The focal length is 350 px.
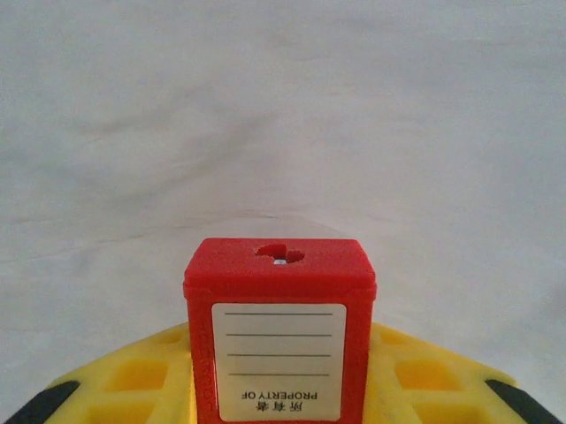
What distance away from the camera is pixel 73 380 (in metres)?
0.063

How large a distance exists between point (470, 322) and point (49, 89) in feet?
0.618

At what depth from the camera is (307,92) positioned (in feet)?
0.423

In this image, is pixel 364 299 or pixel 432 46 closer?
pixel 364 299

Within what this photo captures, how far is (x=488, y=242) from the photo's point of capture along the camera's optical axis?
0.145 m

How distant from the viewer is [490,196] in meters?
0.142

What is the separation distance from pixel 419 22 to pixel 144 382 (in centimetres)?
14.7

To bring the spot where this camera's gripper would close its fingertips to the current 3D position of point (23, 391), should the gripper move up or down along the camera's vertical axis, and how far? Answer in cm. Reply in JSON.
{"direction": "down", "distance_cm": 3.3}

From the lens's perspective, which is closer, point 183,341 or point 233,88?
point 183,341

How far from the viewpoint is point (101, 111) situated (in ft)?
0.400

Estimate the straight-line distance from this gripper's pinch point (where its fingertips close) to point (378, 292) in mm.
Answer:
64

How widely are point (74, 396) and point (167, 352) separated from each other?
19mm

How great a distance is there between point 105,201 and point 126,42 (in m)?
0.057

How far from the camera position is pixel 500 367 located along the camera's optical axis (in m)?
0.153

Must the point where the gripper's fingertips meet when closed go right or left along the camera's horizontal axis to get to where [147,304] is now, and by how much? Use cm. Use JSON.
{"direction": "left", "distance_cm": 5.1}

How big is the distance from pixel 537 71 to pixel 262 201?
0.122 meters

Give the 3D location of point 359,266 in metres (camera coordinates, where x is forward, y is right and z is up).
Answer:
(0.068, 0.016, -0.010)

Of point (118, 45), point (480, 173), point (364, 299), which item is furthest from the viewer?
point (480, 173)

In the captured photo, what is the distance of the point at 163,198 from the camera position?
12.8 centimetres

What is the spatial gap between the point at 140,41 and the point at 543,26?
6.06 inches

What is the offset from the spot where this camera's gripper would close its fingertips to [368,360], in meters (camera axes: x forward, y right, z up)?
(-0.022, 0.018, 0.005)

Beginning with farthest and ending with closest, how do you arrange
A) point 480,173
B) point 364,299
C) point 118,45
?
point 480,173, point 118,45, point 364,299

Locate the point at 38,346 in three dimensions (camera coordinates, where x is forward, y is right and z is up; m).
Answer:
(0.130, -0.091, -0.051)

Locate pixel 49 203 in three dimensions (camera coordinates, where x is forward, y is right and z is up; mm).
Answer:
(124, -82, 3)

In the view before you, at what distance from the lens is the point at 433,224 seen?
14.1 centimetres

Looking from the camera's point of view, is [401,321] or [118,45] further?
[401,321]

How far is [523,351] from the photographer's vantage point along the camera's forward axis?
0.503 feet
